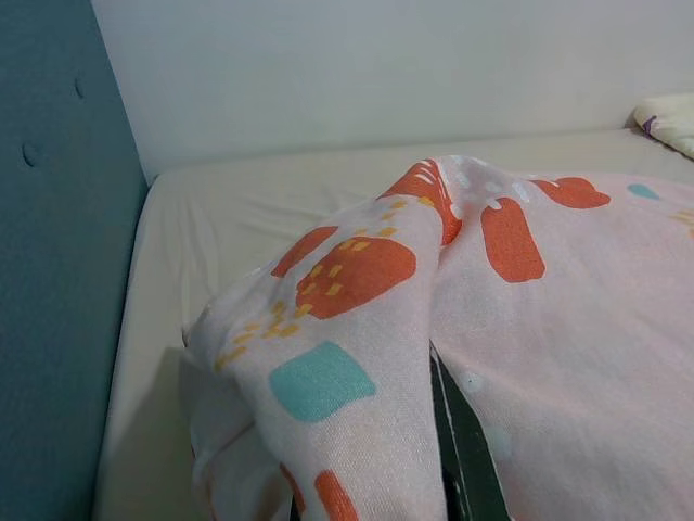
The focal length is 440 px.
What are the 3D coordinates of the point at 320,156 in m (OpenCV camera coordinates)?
(-0.066, -0.217, 0.939)

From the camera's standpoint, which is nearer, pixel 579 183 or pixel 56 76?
pixel 579 183

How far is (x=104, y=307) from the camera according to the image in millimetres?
534

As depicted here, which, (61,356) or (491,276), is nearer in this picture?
(491,276)

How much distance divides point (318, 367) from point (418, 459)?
2.0 centimetres

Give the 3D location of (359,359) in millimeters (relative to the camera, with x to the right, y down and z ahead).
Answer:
(1, 16, 72)

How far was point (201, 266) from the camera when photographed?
0.66 meters

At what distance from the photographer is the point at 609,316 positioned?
11.4 centimetres

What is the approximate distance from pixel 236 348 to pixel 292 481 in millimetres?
31

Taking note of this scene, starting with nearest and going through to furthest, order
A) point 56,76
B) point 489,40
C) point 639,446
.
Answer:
point 639,446
point 56,76
point 489,40

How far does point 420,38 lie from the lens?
86.5 cm

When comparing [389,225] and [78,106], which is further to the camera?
[78,106]

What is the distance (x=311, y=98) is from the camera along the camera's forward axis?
87.8cm

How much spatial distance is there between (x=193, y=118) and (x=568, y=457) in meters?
0.89

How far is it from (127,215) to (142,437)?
1.260 ft

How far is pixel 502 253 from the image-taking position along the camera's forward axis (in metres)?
0.12

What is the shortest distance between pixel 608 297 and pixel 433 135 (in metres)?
0.93

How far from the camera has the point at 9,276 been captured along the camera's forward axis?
1.083ft

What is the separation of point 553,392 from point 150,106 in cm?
88.1

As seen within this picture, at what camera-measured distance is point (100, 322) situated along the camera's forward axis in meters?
0.51

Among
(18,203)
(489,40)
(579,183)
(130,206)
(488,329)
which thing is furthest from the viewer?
(489,40)

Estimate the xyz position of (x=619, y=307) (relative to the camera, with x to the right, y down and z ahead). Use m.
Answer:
(0.071, 0.013, 0.117)

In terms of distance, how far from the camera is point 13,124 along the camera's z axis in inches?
14.71
